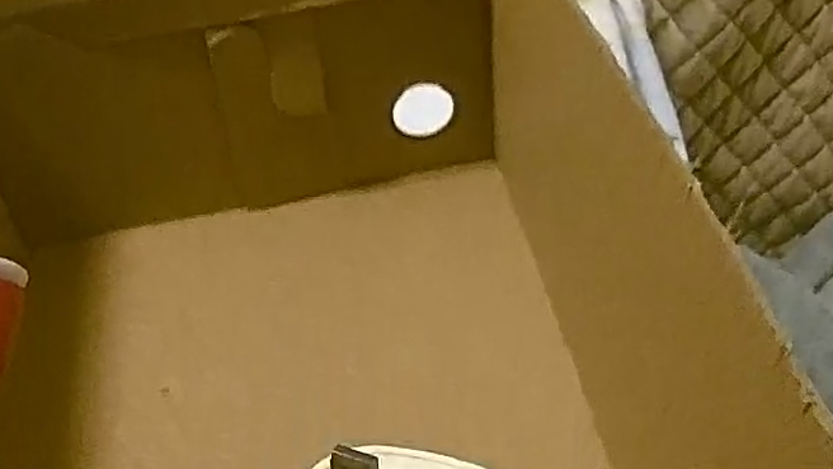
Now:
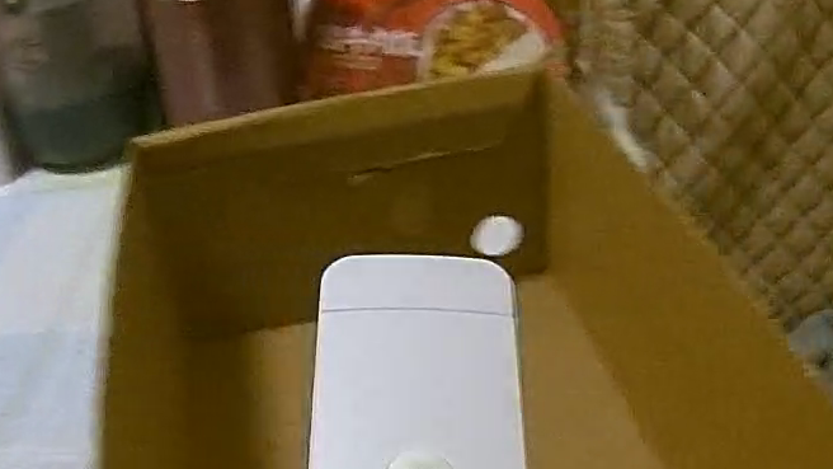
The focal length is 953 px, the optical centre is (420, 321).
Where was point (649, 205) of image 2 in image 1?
[612, 95]
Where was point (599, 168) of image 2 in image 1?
[549, 23]
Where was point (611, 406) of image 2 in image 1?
[557, 364]
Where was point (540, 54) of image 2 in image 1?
out of view
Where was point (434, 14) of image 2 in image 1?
out of view
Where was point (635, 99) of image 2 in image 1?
out of view
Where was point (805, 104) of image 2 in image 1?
out of view
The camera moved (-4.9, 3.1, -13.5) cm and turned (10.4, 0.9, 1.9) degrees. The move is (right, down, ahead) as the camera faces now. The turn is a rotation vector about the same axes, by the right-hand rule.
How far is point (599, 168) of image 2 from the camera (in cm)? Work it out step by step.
In image 1: (549, 23)
Lens distortion: too large to triangulate
Depth by eye ≈ 42.2 cm
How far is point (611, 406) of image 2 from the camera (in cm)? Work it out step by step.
In image 1: (557, 364)
Lens distortion: small
Without the rotation = (557, 364) rotated by (-10.4, -0.9, -1.9) degrees = (549, 536)
Disparity in y = 536 - 406 = 130 px
Pixels from centre = 536 - 321 = 215 px
Depth = (focal length · move down - pixels from centre · move ahead) / disparity = (953 · 3.1 - 215 · (-13.5)) / 130 = (2954.3 - (-2902.5)) / 130 = 5856.8 / 130 = 45.1 cm
